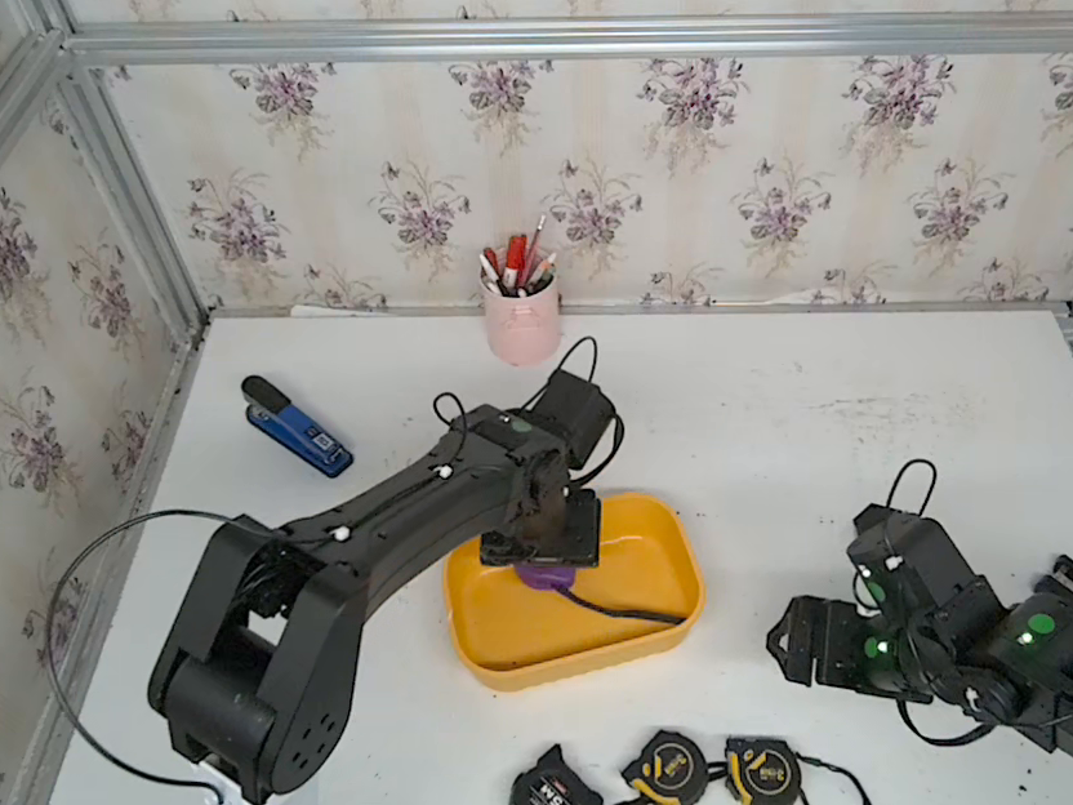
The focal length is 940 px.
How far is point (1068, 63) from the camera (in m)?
1.023
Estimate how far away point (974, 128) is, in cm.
107.9
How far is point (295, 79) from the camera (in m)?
1.024
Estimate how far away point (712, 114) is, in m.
1.070
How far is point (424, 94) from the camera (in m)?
1.045
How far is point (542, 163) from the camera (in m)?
1.112
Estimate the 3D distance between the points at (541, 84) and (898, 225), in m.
0.481
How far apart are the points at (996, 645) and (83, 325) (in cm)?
96.5
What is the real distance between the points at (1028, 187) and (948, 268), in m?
0.142
